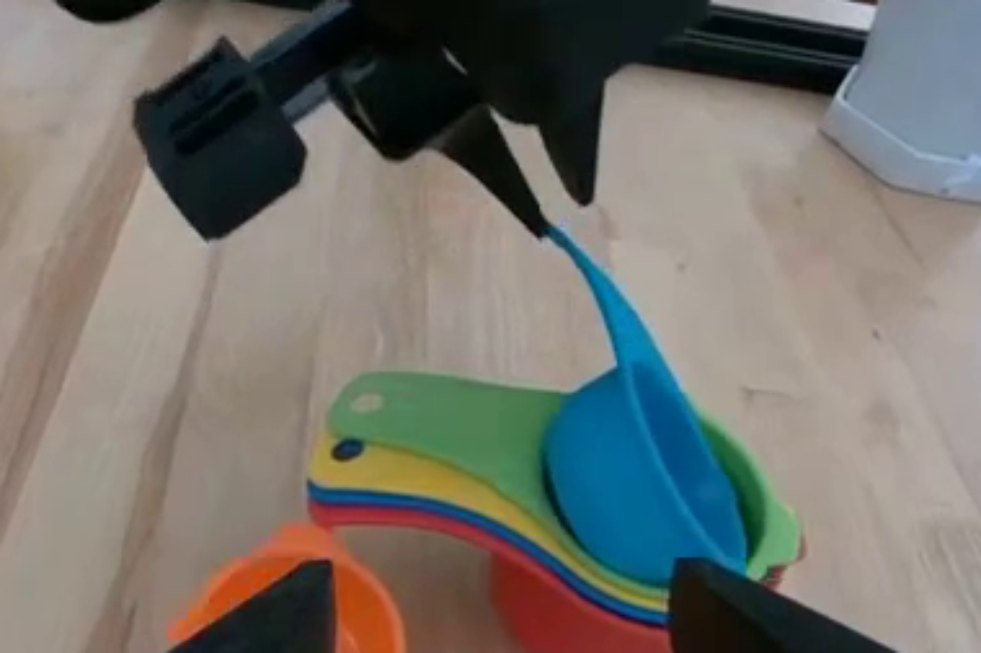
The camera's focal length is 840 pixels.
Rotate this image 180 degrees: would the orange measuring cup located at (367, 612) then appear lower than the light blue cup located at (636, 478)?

No.

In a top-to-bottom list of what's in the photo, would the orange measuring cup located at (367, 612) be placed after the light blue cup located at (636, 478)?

Yes.

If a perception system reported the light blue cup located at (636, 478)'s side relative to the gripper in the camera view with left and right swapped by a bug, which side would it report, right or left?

Left.

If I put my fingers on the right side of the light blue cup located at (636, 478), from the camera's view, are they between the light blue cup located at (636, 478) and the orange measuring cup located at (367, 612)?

No.

